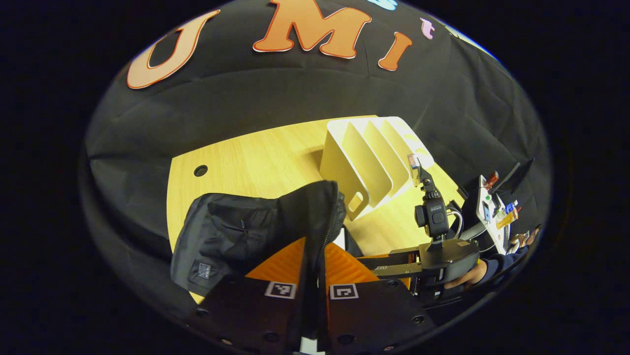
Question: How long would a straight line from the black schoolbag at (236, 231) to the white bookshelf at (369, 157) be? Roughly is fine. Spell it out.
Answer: thirty-nine centimetres

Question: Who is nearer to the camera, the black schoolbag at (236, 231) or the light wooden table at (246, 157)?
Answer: the black schoolbag

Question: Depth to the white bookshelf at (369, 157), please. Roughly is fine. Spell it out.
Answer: forty centimetres

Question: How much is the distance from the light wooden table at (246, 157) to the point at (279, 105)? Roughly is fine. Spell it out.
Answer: twenty-six centimetres

